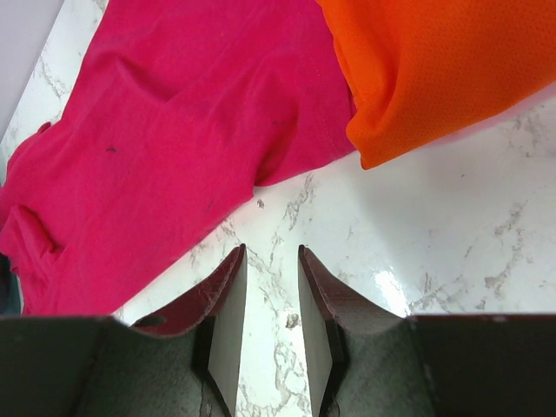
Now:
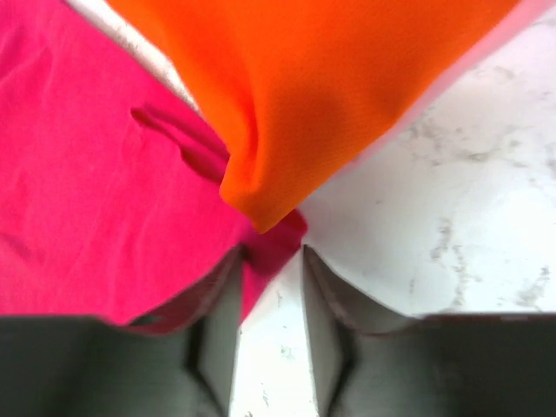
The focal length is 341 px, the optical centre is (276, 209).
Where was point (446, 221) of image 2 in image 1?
[518, 207]
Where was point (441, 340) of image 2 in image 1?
on the gripper
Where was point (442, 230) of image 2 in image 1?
[512, 213]
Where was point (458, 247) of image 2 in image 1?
[521, 230]
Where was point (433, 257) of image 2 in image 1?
[496, 233]
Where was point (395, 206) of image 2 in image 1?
[477, 183]
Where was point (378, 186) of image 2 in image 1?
[467, 162]
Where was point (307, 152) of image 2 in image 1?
[426, 115]
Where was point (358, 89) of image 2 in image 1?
[485, 75]
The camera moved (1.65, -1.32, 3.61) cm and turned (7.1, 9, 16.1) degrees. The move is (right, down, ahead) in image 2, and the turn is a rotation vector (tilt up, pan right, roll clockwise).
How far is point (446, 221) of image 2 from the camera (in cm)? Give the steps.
In image 1: (518, 207)
Lens distortion: small
With the camera's turn undone = (518, 207) rotated by (-7.1, -9, -16.1) degrees = (441, 193)
Disparity in y = 193 − 221 = -28 px
Pixels from centre = 193 − 209 = -16 px
Depth = (focal length × move down − pixels from centre × move ahead) ÷ disparity = (341 × (-1.32) − (-16) × 3.61) ÷ (-28) = (-450.12 − (-57.76)) ÷ (-28) = -392.36 ÷ (-28) = 14.0 cm
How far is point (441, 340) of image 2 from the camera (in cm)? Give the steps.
In image 1: it moves with the camera, so can't triangulate
Depth by eye ≈ 3.2 cm
